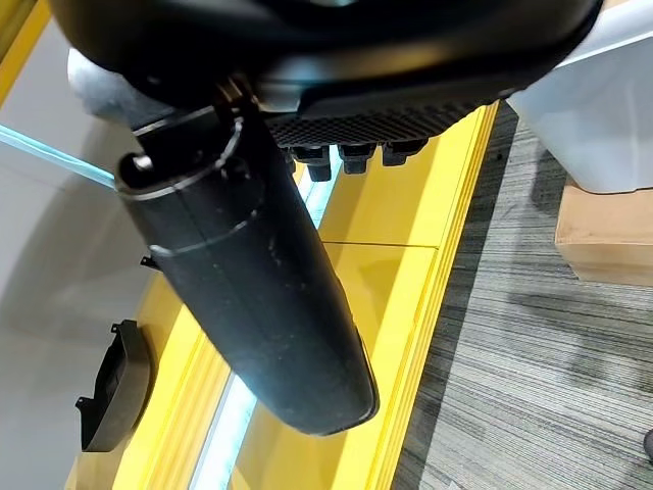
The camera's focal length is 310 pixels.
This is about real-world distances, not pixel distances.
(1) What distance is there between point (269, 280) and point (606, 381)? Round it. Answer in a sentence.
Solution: Point (606, 381) lies at a distance from point (269, 280) of about 71 cm.
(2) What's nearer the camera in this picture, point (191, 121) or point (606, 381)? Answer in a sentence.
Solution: The nearer to the camera, of point (191, 121) and point (606, 381), is point (191, 121).
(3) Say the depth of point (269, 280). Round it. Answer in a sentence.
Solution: From the viewpoint of this photo, point (269, 280) is 7 cm away.
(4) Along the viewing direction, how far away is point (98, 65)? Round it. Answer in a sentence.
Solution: The distance between the lens and point (98, 65) is 5 cm.
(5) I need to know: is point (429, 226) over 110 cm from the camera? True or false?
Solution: false
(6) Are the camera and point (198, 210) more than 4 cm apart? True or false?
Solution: true
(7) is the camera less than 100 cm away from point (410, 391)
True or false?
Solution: true
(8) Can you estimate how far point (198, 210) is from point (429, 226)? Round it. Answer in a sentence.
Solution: In the real scene, point (429, 226) and point (198, 210) are separated by 67 cm, point to point.
